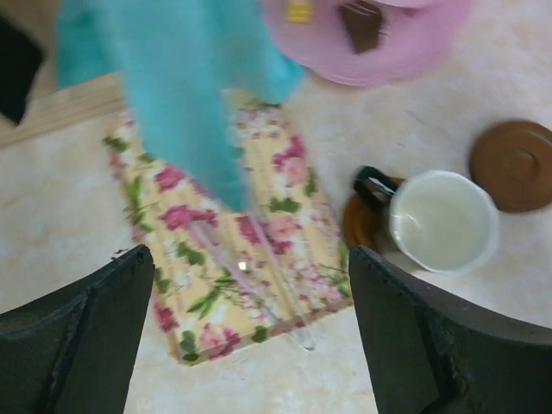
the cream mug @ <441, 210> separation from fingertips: 263 millimeters
